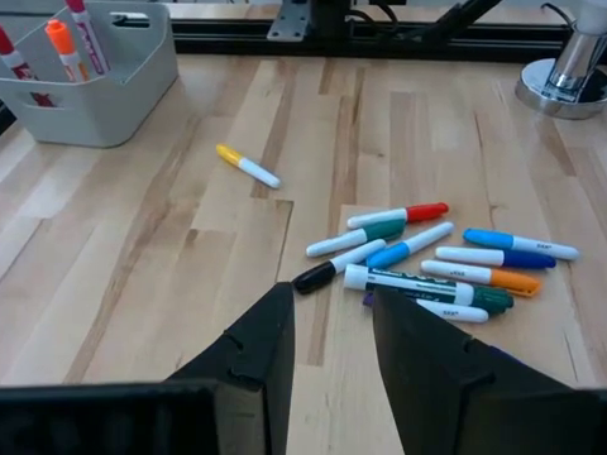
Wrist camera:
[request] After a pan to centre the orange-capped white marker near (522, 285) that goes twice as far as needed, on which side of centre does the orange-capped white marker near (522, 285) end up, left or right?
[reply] left
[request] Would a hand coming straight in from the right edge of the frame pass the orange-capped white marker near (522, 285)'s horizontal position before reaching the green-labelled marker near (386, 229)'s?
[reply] yes
